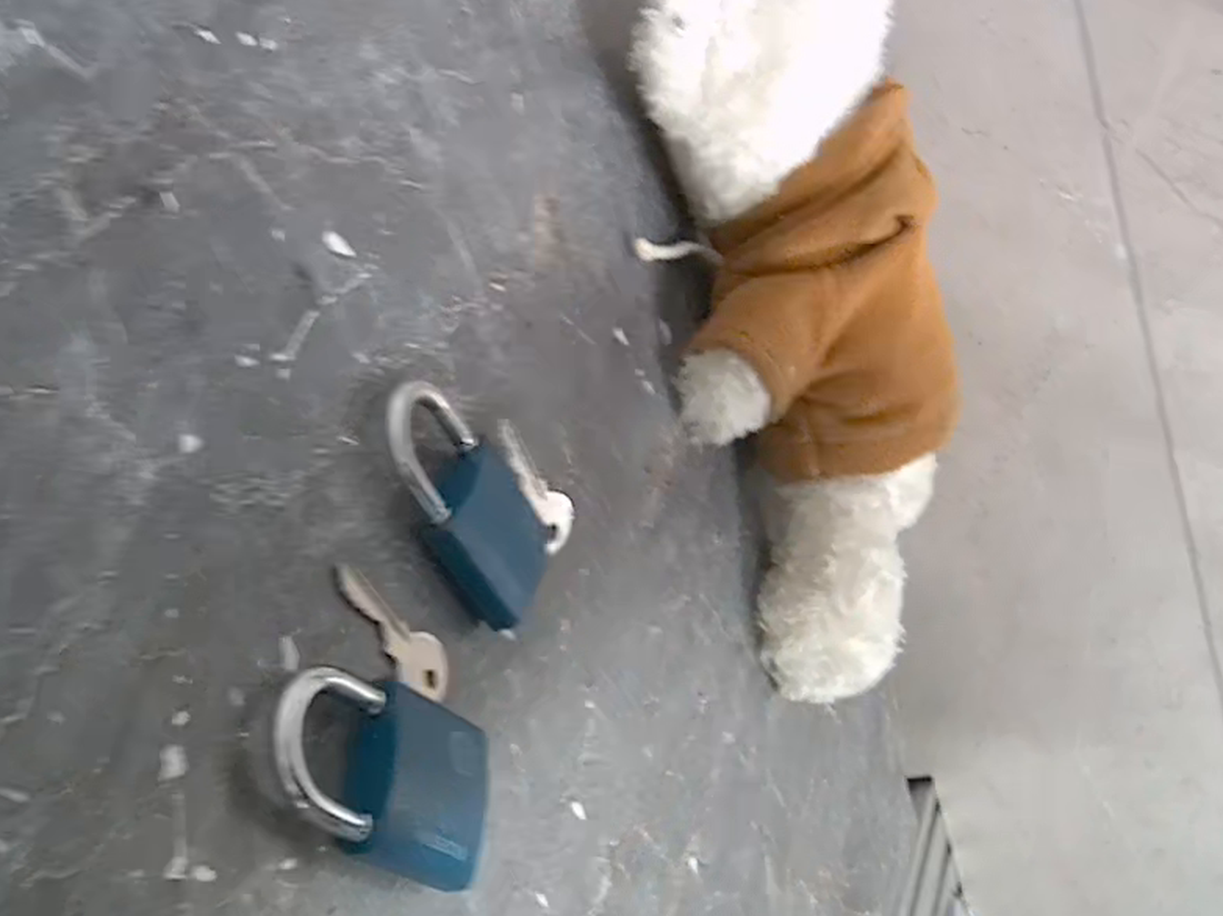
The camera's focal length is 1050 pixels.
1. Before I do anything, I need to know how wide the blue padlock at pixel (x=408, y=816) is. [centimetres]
I'd say 3.6 centimetres.
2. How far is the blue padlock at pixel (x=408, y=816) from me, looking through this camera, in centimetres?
22.5 centimetres, roughly.
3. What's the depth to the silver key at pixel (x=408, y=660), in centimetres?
Estimated at 25.6 centimetres.
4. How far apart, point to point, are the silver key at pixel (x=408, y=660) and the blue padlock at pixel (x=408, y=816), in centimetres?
Estimated: 4.3 centimetres.
